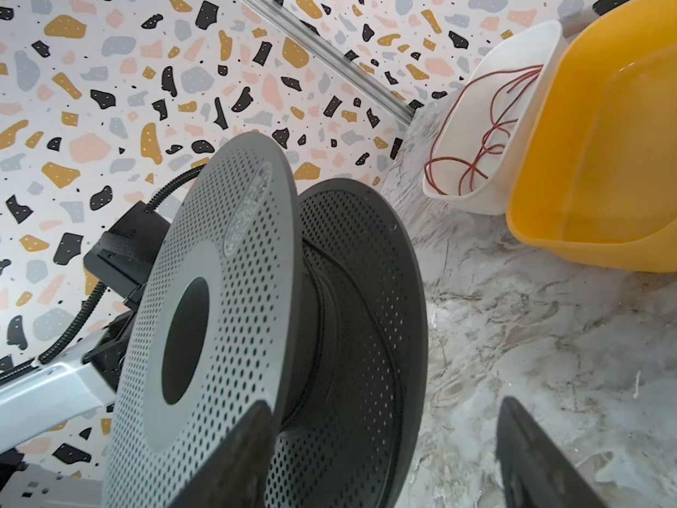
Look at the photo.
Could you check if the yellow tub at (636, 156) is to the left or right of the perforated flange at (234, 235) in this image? right
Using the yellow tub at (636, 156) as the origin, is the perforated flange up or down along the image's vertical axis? down
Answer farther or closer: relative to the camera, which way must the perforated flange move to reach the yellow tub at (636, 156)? farther
